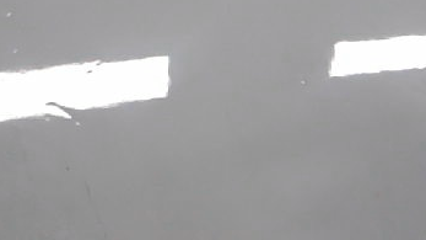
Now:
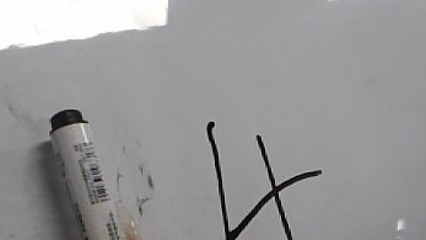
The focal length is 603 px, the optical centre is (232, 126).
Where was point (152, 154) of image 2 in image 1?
out of view
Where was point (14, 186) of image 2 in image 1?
out of view
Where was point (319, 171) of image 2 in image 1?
out of view
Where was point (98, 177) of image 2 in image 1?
out of view
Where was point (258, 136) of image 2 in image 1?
out of view
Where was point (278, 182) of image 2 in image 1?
out of view
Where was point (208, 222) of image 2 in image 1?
out of view
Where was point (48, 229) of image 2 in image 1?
out of view
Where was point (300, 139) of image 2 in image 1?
out of view
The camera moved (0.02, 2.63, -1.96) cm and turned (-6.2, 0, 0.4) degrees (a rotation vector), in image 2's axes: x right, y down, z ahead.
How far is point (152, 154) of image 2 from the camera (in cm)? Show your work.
Match in image 1: out of view, so can't triangulate
Estimated depth: about 28.5 cm
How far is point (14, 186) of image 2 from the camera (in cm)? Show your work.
Match in image 1: out of view, so can't triangulate
Estimated depth: about 25.0 cm
